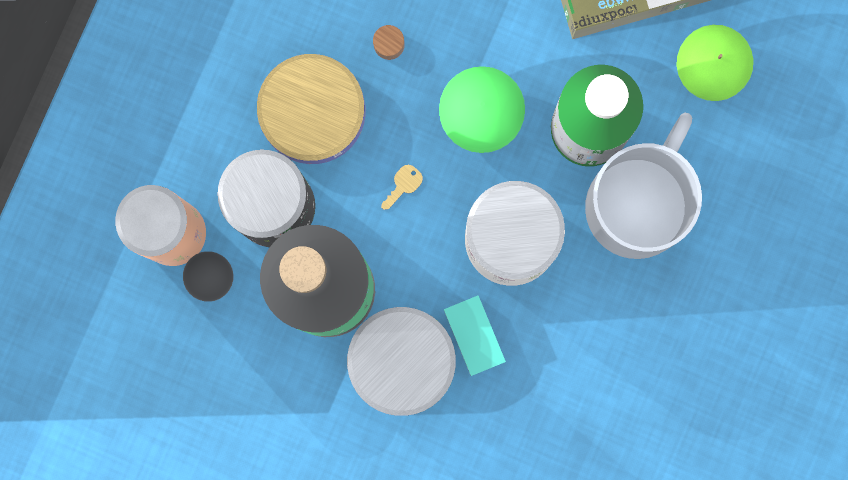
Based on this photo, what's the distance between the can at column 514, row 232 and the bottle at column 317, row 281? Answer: 0.24 metres
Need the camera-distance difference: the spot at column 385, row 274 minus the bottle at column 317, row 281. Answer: 0.30 metres
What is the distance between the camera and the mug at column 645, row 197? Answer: 1.69 metres
